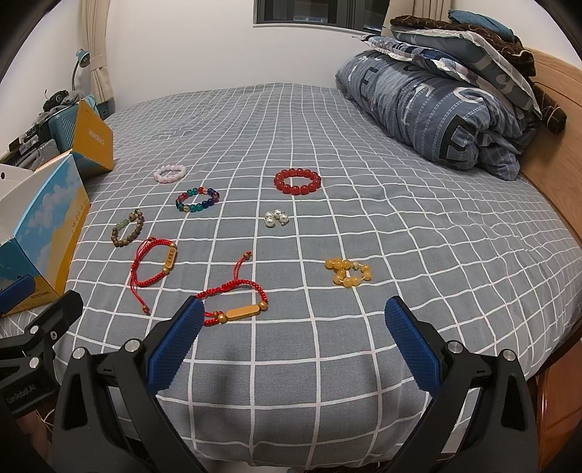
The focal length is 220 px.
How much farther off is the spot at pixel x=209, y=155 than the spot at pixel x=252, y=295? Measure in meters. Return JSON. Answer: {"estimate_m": 0.248}
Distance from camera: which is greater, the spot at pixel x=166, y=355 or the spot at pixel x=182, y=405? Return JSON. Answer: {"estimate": "spot at pixel x=182, y=405"}
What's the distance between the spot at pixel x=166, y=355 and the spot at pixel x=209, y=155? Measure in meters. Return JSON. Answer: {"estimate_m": 0.467}
